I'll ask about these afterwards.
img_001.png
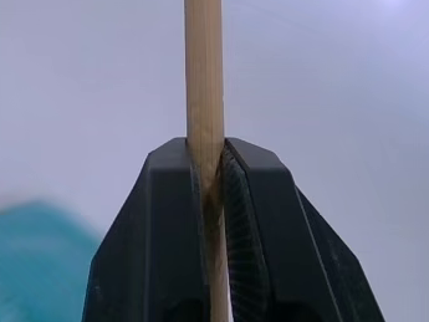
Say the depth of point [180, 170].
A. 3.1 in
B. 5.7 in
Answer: A
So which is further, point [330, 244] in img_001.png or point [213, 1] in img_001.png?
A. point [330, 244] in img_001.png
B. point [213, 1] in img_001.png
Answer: B
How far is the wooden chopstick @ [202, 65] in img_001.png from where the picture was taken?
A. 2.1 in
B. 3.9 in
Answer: B
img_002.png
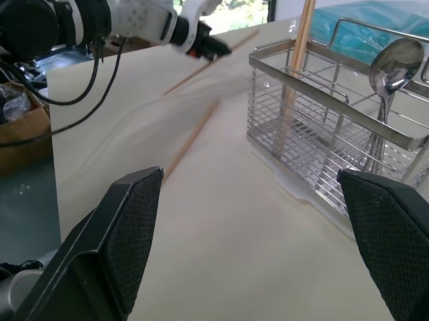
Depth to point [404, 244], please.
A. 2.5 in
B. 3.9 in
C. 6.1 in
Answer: A
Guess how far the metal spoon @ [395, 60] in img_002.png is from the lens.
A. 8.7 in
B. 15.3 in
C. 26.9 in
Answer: A
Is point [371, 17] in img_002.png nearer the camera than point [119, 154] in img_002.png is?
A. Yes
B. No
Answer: B
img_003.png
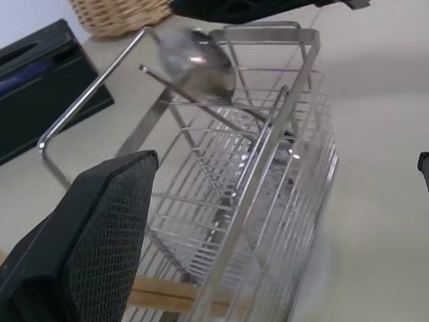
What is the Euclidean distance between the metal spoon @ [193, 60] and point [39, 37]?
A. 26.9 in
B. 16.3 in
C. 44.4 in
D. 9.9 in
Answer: B
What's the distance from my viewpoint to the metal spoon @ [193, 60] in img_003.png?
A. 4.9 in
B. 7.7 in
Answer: B
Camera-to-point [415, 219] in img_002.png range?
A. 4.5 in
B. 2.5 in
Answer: B
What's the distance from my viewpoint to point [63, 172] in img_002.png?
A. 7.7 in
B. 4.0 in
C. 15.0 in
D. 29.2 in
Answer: C
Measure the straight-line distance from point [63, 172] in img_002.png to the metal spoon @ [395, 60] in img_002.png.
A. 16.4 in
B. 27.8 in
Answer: A
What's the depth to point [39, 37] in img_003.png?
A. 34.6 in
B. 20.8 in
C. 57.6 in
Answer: B
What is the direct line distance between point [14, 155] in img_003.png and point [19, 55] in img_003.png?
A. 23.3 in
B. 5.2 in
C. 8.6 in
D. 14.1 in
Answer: B
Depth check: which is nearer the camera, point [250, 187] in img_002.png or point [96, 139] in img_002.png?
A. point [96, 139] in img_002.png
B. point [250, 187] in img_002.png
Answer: B
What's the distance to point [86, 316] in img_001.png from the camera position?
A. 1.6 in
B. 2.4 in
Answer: B
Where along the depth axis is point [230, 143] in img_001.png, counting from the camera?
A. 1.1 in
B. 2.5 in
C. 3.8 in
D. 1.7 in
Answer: C
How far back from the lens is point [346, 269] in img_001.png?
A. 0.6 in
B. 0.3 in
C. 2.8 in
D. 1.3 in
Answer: C
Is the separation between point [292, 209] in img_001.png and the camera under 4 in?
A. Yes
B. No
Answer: A
